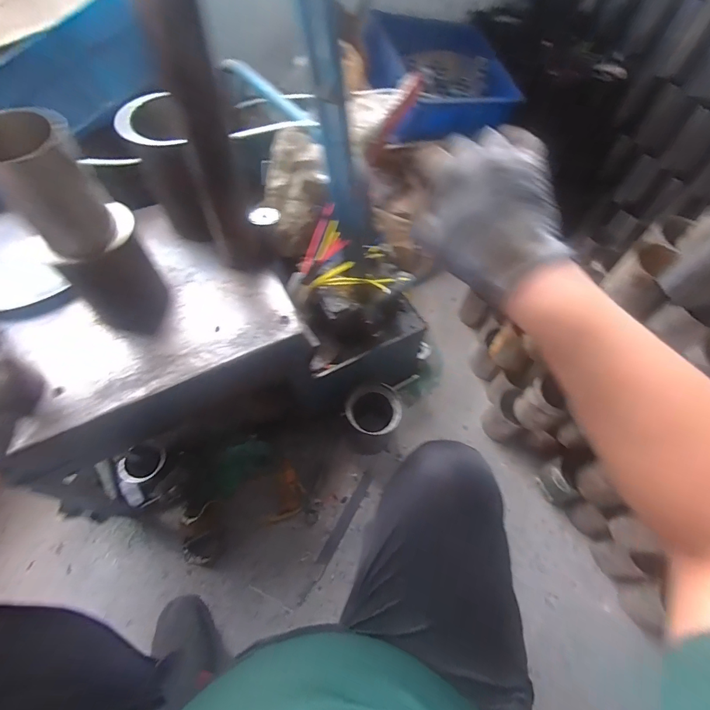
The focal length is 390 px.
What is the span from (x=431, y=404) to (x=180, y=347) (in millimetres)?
646

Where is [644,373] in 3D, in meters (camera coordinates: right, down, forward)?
(0.205, 0.013, 0.272)

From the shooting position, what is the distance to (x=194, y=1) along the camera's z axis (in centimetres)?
38.1

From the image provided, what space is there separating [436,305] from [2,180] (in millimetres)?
950

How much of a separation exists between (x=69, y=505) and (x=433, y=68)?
4.488ft

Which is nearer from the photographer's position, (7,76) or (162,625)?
(7,76)

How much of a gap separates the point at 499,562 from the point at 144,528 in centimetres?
75.1

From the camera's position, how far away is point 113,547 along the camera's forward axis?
86.7 cm

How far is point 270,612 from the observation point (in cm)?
81.3

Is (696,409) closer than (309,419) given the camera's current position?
Yes

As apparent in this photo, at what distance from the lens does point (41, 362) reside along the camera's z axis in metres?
0.580

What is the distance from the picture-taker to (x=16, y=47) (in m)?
0.577

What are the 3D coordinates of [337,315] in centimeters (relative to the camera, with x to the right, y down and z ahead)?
(-3.2, -7.8, 76.1)

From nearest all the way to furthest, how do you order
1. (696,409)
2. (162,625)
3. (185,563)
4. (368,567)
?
(696,409)
(368,567)
(162,625)
(185,563)

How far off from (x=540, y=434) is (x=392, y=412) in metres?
0.349

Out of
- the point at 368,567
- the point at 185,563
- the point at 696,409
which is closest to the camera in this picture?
the point at 696,409

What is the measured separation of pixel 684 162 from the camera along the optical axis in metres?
1.048

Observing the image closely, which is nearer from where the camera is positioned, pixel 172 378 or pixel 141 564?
pixel 172 378

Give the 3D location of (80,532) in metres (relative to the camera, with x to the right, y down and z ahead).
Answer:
(-0.584, 0.376, 0.871)

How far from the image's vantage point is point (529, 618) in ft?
2.756

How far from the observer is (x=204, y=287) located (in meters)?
0.661

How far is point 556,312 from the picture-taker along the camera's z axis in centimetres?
28.6

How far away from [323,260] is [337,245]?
0.040 meters
